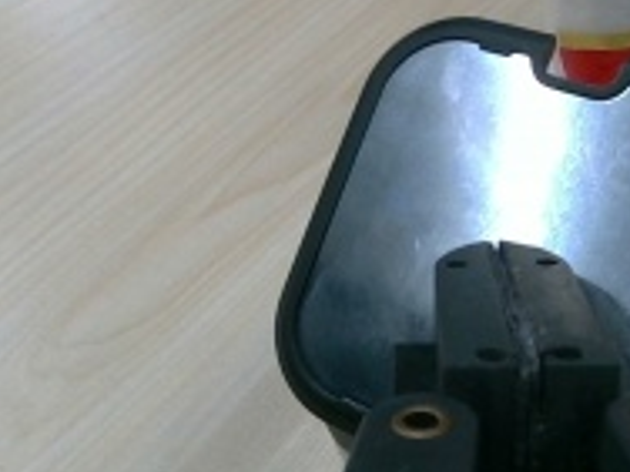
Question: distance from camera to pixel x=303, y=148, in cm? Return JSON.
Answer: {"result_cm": 31.4}

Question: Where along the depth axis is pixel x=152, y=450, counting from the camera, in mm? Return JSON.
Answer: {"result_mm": 231}

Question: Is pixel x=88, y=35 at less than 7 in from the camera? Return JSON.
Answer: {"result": false}

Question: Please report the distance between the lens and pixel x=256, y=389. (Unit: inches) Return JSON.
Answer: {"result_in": 9.4}

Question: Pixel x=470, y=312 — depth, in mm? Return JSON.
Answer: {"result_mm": 90}

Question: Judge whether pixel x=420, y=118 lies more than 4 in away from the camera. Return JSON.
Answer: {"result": true}

